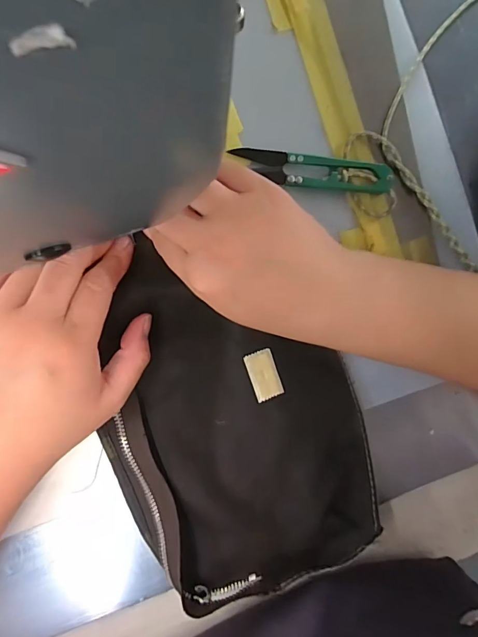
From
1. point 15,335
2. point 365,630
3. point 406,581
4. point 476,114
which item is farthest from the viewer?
point 476,114

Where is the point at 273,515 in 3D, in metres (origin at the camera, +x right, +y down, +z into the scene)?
(0.023, 0.132, 0.270)

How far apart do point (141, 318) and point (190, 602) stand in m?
0.175

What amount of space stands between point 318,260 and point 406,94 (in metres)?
0.150

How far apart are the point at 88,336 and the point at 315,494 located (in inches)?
7.08

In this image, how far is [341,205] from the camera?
271 millimetres

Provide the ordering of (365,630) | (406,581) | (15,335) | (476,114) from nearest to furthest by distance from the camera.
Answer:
(15,335)
(365,630)
(406,581)
(476,114)

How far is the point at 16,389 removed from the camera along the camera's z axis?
19.7 cm

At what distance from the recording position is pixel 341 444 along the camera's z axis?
0.270 m

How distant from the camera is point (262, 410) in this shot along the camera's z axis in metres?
0.261

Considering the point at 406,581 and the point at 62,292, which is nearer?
the point at 62,292

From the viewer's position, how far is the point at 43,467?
219mm

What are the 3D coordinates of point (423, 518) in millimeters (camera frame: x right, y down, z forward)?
(137, 149, 300)

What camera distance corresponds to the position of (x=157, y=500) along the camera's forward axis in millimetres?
255

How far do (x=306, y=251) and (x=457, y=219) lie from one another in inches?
5.45

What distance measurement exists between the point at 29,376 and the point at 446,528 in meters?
0.305

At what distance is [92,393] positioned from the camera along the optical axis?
0.212m

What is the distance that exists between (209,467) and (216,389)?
50 millimetres

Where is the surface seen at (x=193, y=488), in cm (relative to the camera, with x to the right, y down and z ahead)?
(-2.9, 10.9, 25.8)

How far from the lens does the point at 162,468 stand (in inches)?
9.94

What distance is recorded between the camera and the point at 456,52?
10.71 inches

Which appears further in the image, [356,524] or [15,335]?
[356,524]

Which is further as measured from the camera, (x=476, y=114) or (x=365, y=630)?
(x=476, y=114)
